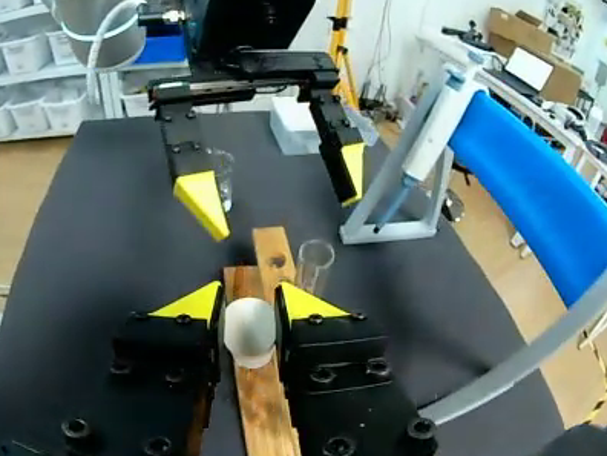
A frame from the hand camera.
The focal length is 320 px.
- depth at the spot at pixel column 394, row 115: 2576 millimeters
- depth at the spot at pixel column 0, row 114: 1288 millimeters
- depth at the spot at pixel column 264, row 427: 272 millimeters
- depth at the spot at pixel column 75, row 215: 414 millimeters
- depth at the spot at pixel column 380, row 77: 2521 millimeters
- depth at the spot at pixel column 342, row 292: 418 millimeters
